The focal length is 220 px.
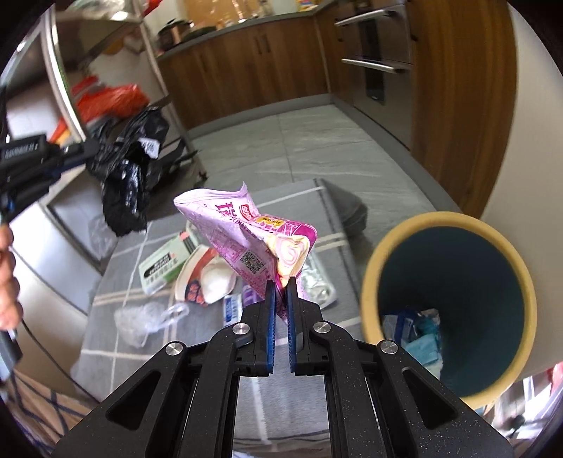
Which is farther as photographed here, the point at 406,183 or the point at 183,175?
the point at 183,175

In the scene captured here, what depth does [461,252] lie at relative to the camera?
0.247 meters

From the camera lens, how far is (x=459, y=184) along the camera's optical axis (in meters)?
0.412

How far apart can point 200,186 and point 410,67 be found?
984 millimetres

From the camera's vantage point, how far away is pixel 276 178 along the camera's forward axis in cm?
86.4

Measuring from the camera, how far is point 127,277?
34.5 centimetres

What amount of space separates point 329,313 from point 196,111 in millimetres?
1692

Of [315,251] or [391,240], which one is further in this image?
[315,251]

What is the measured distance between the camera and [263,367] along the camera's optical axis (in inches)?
2.56

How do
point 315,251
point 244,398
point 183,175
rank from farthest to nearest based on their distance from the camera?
point 183,175
point 315,251
point 244,398

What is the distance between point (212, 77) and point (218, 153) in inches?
25.64

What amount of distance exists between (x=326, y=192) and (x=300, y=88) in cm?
138.0

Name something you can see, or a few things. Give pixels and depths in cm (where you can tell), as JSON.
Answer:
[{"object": "foil blister pack", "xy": [316, 282], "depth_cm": 25.2}, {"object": "white cup lid", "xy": [208, 278], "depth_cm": 27.1}, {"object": "clear plastic bag", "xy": [140, 317]}, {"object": "green-and-white box", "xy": [165, 260], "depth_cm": 32.7}, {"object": "pink snack wrapper", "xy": [246, 236], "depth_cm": 12.5}, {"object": "yellow-rimmed teal bin", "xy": [454, 306], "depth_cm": 30.3}]

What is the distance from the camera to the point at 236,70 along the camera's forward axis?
1185mm

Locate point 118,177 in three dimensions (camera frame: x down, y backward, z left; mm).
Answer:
(-48, -145, 143)

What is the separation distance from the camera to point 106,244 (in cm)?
59.7

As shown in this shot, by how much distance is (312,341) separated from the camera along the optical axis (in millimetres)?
75

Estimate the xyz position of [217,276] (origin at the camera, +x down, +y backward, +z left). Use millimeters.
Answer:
(58, -276, 87)
